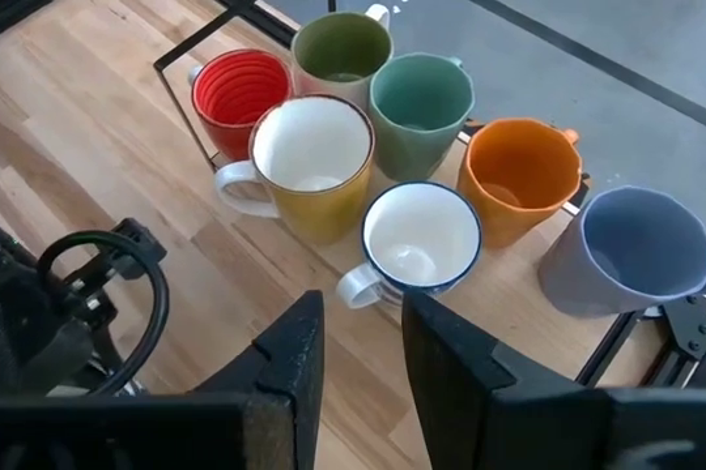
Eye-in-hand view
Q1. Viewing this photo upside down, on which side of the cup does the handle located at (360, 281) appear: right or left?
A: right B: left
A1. A

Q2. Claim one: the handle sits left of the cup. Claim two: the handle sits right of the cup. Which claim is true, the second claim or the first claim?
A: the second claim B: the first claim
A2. B

